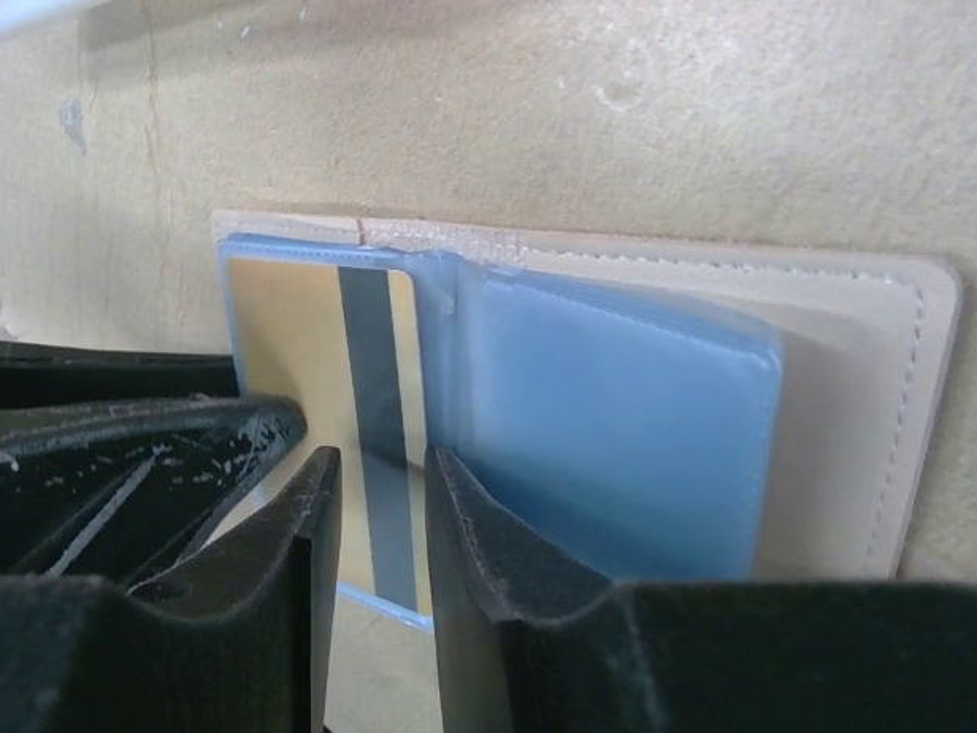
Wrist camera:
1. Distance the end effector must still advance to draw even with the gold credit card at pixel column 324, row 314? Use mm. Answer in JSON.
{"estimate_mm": 30}
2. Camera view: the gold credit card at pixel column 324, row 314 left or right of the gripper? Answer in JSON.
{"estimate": "left"}
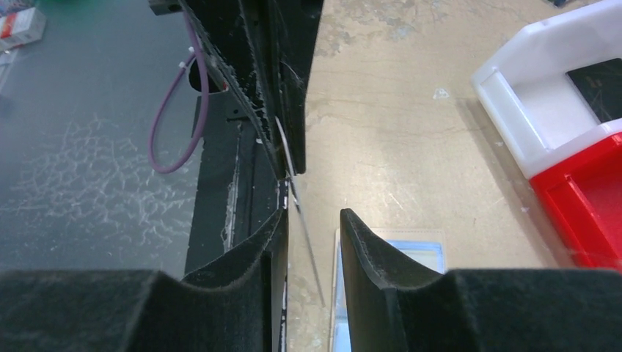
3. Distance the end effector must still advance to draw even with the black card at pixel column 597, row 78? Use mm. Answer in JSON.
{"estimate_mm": 203}
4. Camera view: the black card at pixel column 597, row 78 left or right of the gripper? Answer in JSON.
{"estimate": "right"}
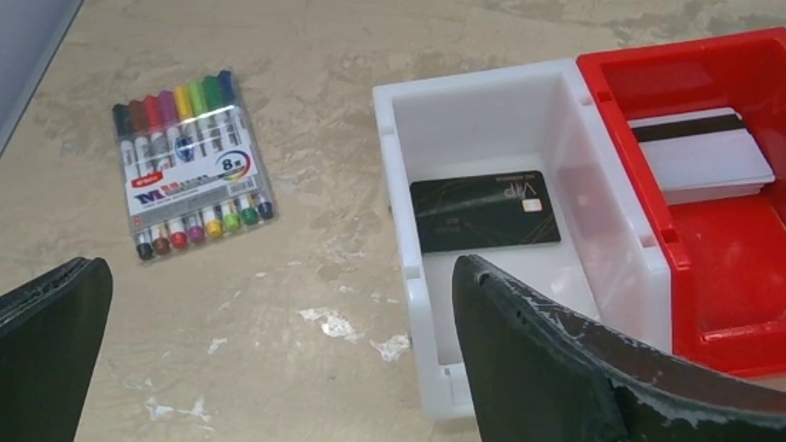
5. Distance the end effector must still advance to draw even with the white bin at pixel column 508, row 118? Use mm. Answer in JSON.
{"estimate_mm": 195}
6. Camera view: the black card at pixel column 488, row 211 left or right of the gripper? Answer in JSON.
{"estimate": "right"}
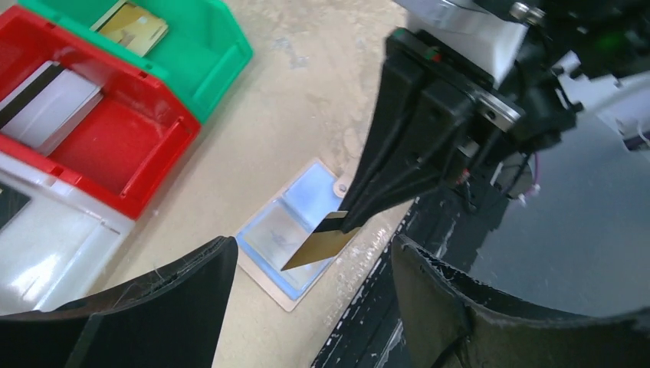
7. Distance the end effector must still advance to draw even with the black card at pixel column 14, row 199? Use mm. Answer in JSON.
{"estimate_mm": 117}
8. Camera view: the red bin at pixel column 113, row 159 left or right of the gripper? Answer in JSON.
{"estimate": "left"}
